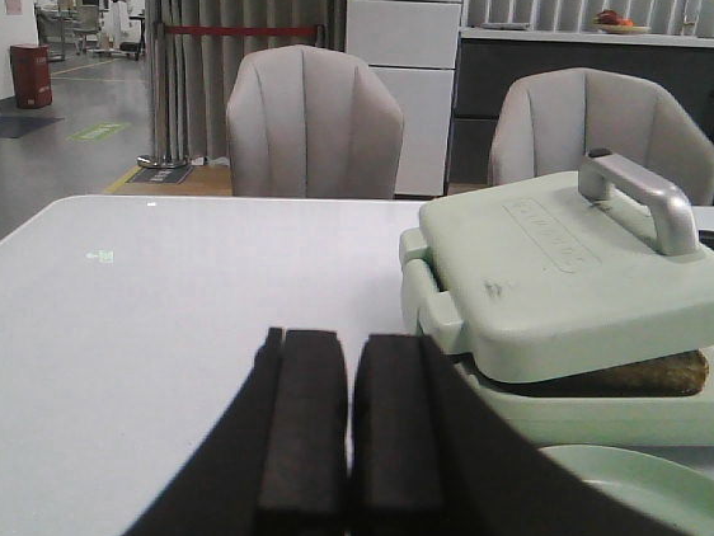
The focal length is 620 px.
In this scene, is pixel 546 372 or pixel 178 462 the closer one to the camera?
pixel 546 372

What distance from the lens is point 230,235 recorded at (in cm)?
76.6

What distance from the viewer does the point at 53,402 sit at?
0.444 m

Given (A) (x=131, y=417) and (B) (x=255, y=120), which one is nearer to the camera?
(A) (x=131, y=417)

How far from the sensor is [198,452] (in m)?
0.079

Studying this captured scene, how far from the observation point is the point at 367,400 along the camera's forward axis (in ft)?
0.319

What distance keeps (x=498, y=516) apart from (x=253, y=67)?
170.1cm

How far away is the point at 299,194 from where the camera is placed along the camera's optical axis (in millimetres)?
1775

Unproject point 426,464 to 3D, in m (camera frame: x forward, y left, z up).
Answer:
(0.086, -0.009, -0.026)

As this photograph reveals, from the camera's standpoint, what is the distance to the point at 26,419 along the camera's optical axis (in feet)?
1.396

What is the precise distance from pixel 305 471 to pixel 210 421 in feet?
1.216

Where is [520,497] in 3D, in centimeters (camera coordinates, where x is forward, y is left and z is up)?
(6.8, -1.7, -2.4)

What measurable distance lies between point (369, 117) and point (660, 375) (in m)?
1.420

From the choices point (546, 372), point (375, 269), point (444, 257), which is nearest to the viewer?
point (546, 372)

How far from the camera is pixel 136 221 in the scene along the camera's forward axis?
0.800 meters

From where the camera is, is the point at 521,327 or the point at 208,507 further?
the point at 521,327

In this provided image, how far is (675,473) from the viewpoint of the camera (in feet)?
1.211

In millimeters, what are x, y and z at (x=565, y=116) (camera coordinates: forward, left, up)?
(1382, -468, 340)

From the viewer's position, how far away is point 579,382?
0.381 m

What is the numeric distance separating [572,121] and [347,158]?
25.01 inches

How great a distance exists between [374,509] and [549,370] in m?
0.300

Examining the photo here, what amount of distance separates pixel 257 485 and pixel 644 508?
0.359 meters

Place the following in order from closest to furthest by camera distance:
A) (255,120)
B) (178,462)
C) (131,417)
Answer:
1. (178,462)
2. (131,417)
3. (255,120)
